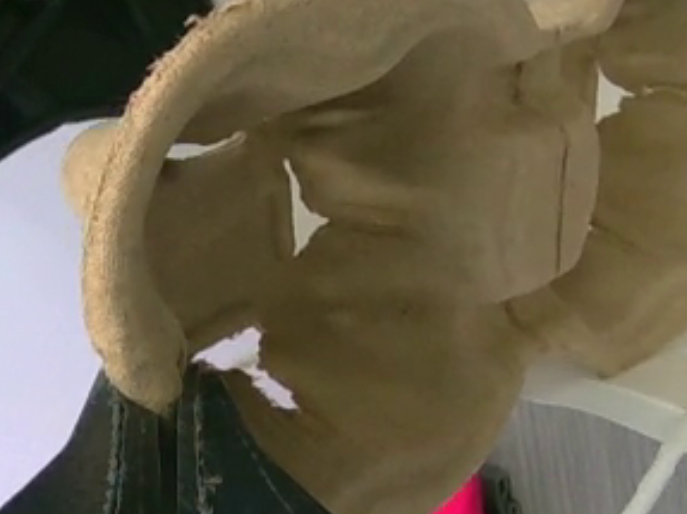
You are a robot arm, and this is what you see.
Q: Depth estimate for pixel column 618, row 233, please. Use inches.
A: roughly 8.0 in
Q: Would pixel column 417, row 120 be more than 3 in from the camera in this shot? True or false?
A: true
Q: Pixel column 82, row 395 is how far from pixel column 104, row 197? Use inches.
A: roughly 25.9 in
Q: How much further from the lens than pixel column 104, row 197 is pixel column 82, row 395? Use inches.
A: roughly 24.5 in
